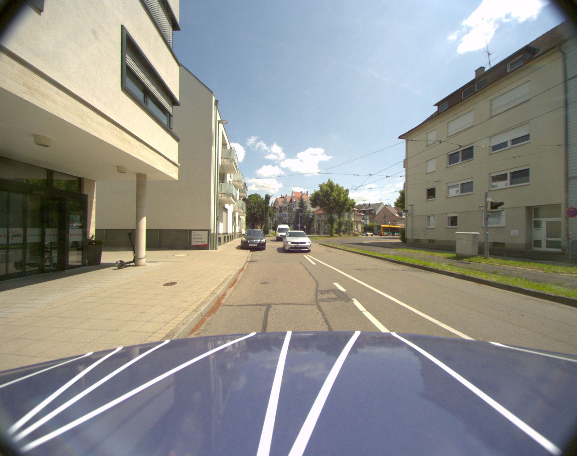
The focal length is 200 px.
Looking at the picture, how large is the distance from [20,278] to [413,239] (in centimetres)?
2850

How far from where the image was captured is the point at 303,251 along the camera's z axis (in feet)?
39.8

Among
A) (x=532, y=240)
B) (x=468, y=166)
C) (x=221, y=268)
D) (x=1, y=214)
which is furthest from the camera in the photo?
(x=468, y=166)

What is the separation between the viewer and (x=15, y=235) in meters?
5.27

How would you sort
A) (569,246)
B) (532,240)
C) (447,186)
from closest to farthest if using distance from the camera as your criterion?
(569,246) → (532,240) → (447,186)

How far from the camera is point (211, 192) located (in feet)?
44.5

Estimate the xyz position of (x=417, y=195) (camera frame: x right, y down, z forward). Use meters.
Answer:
(14.77, -4.05, 23.48)

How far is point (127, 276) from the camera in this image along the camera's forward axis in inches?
249

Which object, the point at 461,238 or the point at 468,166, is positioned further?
the point at 468,166

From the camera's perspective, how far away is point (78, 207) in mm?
6631

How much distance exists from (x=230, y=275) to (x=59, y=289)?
4.12 meters

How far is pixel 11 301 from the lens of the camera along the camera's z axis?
13.3 feet

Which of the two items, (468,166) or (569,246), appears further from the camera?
(468,166)

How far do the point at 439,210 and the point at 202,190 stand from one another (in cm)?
2246

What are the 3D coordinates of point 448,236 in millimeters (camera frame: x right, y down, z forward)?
(15677, 585, 19977)

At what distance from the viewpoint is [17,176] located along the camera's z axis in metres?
7.18

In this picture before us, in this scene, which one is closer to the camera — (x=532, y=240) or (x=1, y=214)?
(x=1, y=214)

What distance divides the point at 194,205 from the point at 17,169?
24.7ft

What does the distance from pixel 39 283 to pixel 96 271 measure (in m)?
1.54

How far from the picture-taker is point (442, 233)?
20.6 metres

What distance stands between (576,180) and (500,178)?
13.2 feet

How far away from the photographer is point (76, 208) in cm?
671

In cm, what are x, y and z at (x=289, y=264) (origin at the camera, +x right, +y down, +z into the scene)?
(1, 163, 968)
